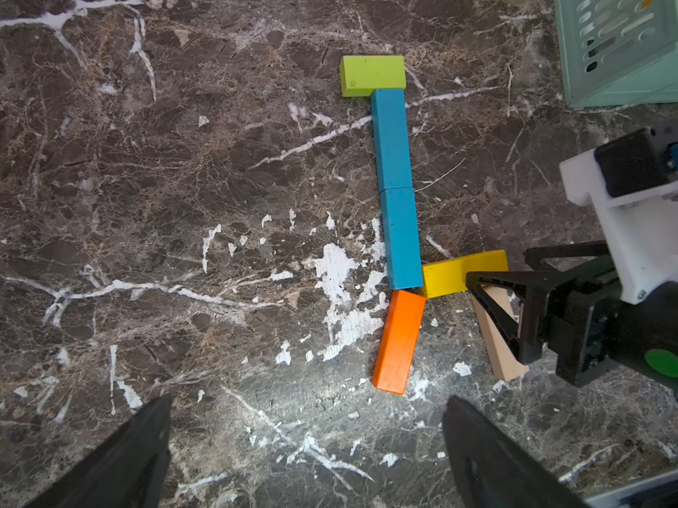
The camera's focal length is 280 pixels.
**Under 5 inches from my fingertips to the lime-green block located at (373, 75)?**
no

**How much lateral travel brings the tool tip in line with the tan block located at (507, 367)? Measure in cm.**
Close to 20.1 centimetres right.

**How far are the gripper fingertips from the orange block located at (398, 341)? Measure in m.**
Looks like 0.197 metres.

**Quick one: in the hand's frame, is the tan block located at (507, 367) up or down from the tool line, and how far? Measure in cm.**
Shift 13.7 centimetres down.

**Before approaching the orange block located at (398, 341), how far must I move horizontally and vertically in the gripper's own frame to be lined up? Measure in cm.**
It's 8.6 centimetres right and 10.4 centimetres down.

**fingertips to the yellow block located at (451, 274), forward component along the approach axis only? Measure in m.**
Roughly 0.178 metres.

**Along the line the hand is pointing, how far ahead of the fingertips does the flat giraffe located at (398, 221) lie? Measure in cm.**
19.3 centimetres in the pointing direction.

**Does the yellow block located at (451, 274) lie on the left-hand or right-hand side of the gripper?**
Right, as far as I can tell.

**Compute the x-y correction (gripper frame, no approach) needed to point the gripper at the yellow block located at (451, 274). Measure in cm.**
It's 14.1 centimetres right and 5.4 centimetres down.

